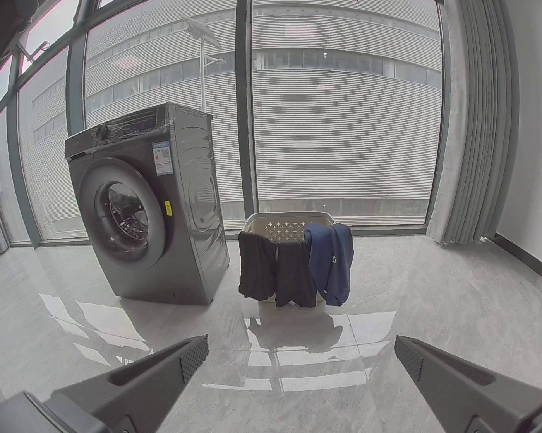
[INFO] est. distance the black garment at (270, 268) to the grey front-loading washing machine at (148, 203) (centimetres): 50
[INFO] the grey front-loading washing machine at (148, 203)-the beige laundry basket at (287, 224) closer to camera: grey front-loading washing machine
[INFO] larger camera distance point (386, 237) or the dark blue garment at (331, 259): point (386, 237)
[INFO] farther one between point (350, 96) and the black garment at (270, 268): point (350, 96)
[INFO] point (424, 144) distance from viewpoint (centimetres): 125
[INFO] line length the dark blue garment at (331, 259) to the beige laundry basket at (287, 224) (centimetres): 34
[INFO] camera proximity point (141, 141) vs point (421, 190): point (141, 141)
